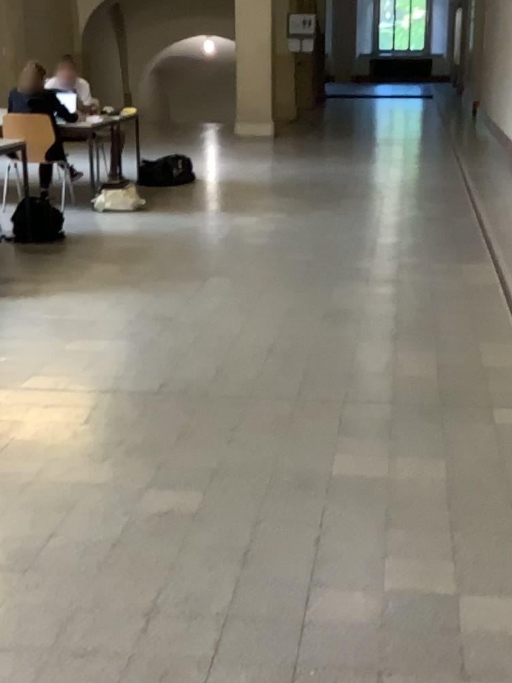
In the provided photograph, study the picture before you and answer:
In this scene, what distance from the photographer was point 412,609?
9.42 ft

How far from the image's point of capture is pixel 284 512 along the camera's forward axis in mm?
3496

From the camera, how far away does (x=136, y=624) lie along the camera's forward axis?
2811 millimetres

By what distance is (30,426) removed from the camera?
429 cm

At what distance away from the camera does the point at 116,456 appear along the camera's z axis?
3974 mm

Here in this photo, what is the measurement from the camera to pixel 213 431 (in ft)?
13.9

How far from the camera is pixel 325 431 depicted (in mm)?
4227

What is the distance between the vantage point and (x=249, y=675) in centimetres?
257

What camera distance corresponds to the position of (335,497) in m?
3.61
